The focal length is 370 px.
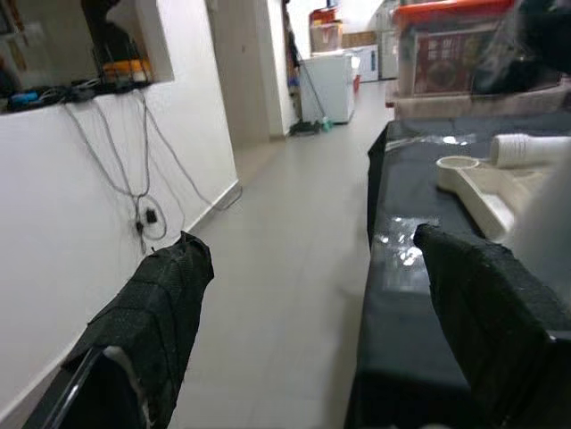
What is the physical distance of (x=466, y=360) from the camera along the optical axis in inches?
3.13

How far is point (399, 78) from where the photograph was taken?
49.92 inches

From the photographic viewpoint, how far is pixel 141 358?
6.5 cm

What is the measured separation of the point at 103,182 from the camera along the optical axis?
1.32 m

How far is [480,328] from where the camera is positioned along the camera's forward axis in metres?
0.07

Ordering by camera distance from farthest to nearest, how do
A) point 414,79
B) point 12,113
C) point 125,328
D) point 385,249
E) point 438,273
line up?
point 414,79 > point 12,113 > point 385,249 > point 438,273 > point 125,328

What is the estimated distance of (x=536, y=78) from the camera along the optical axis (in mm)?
1121

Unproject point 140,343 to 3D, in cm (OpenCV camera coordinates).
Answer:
(-2.6, 2.3, 6.4)

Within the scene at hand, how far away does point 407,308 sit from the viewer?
12.50 inches

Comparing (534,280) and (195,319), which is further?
(195,319)

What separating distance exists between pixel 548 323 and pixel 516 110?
130.5 centimetres

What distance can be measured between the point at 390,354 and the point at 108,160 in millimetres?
1343

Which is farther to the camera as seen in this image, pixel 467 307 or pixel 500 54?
pixel 500 54

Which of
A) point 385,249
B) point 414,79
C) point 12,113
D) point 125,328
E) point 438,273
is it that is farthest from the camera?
point 414,79

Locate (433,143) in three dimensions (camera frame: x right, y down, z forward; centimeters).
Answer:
(29.6, -15.0, 74.7)

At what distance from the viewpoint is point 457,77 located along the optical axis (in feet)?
3.86

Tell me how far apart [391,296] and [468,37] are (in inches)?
43.70

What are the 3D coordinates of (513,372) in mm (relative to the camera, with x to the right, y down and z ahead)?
(40, 28, 65)

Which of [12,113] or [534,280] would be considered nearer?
[534,280]

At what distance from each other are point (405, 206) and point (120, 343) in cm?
47.9

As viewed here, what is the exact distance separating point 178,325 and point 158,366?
0.034ft

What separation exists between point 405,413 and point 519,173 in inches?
13.90

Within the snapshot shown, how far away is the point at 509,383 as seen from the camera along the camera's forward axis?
0.07 meters
